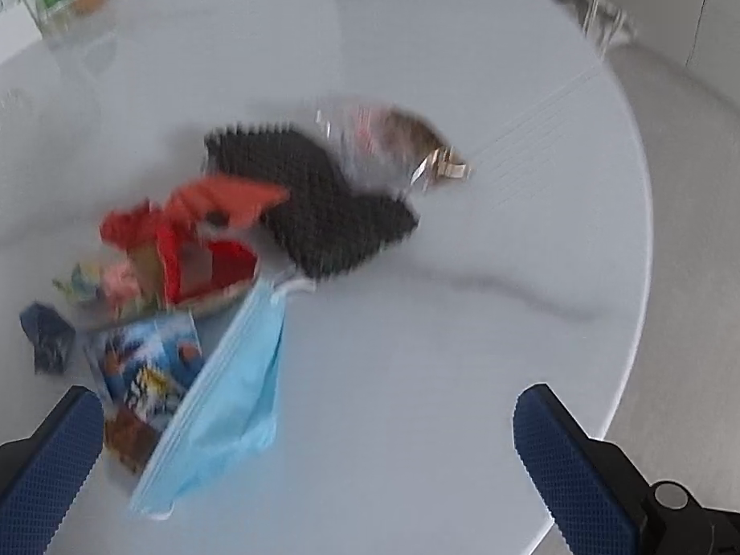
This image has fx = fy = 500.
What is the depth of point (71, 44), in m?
0.670
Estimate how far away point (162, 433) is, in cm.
25.7
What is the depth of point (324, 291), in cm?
32.8
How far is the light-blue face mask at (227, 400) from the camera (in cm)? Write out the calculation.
True size ≈ 5.2 cm
Opposite edges: (194, 380), (277, 430)
Size in pixels = sqrt((277 - 194)^2 + (430 - 380)^2) = 97 px
Distance from the camera = focal length * true size / size in pixels = 500 * 5.2 / 97 = 26.8 cm
